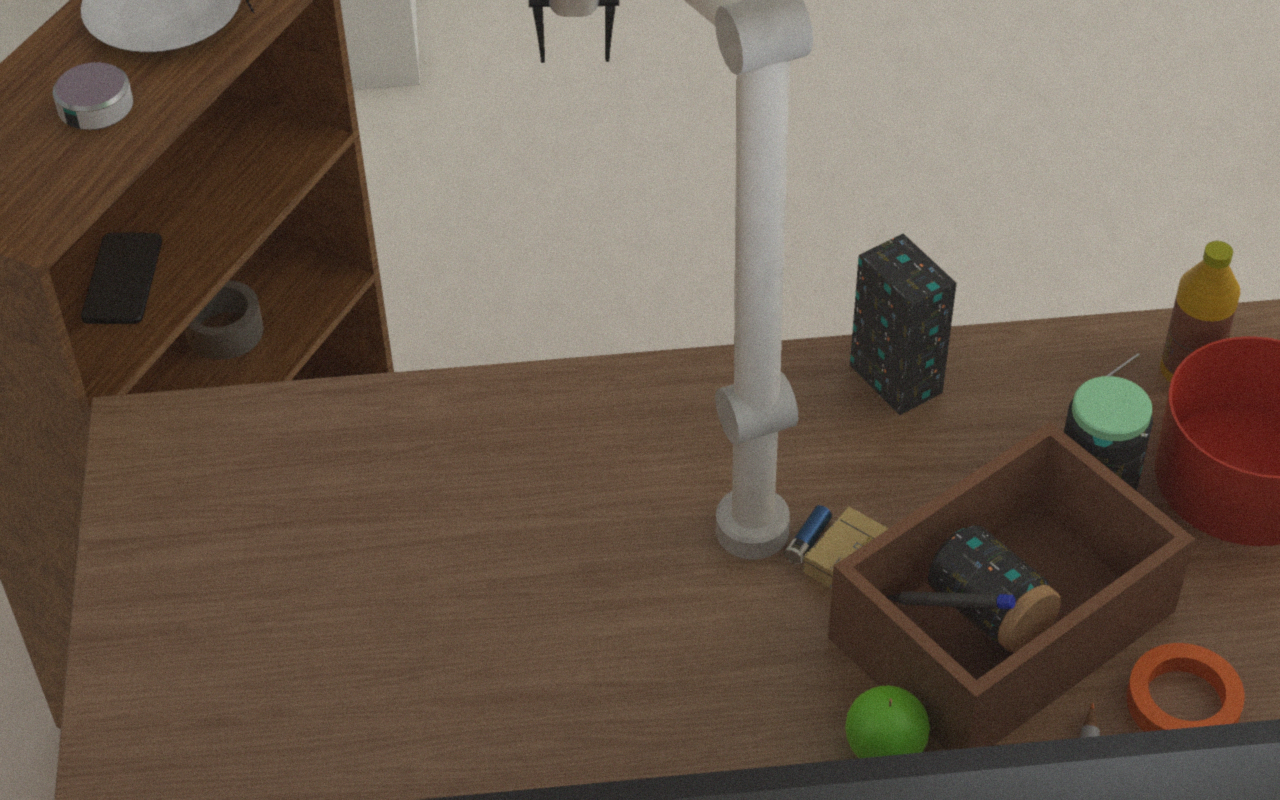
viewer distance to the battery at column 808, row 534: 2.31m
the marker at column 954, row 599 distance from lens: 2.14m
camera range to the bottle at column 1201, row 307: 2.37m
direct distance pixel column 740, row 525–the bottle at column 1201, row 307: 0.56m
